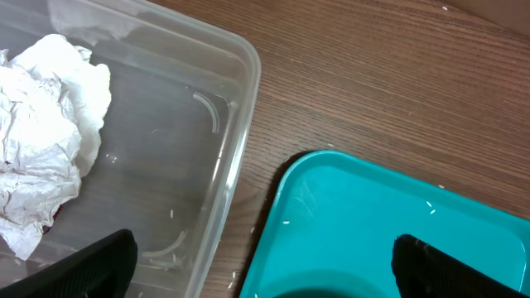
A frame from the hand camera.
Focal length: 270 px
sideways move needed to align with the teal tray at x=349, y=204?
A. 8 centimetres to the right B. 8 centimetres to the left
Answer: A
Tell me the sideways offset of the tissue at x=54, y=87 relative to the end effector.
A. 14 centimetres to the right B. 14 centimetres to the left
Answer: B
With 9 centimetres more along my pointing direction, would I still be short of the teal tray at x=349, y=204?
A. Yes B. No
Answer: A
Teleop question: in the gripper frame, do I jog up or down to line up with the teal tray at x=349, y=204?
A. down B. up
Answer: A
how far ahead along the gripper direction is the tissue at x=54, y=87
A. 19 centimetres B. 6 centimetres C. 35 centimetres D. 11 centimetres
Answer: D
